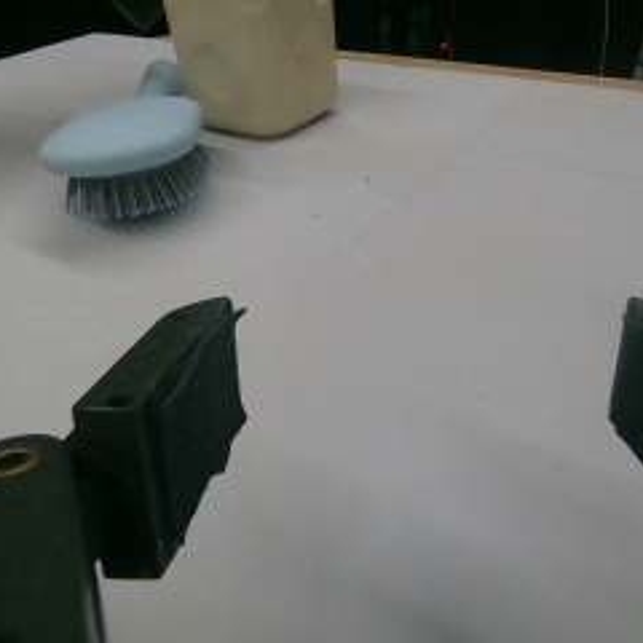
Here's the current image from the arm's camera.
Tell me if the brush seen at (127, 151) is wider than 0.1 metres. nope
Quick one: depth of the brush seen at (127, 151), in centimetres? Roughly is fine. 25 centimetres
